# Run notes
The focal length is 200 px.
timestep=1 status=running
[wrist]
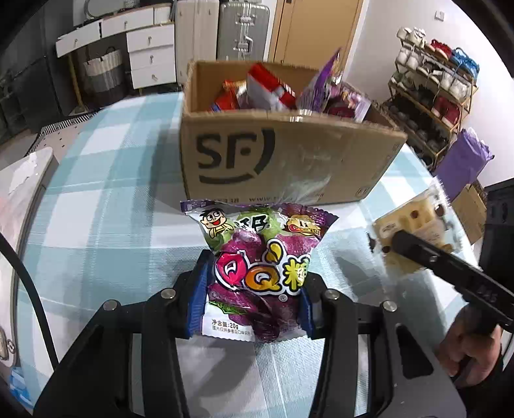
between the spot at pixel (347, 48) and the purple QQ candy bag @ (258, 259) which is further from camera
the spot at pixel (347, 48)

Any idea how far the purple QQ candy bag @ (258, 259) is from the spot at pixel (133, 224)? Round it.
14 centimeters

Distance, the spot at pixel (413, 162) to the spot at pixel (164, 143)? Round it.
47 centimeters

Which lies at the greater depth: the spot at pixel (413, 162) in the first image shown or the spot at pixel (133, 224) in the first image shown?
the spot at pixel (413, 162) in the first image shown

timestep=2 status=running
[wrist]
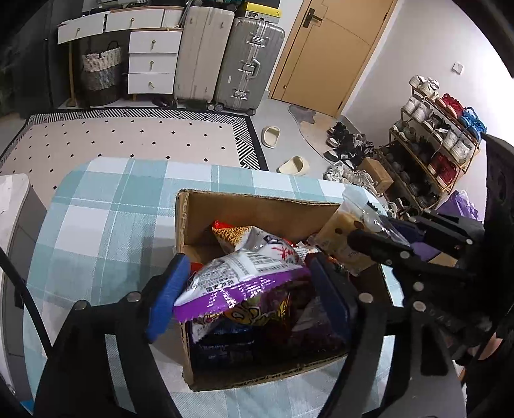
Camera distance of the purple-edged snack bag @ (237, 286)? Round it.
11 centimeters

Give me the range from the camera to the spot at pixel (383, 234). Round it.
14 centimeters

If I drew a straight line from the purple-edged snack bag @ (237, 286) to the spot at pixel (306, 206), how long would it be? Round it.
13 centimeters

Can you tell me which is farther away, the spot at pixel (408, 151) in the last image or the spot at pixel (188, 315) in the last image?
the spot at pixel (408, 151) in the last image

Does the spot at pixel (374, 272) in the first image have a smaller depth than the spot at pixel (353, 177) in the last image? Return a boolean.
true

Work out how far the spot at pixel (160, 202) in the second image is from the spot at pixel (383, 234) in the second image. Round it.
28 centimeters

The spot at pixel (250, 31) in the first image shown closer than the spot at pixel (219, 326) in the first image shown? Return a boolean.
false

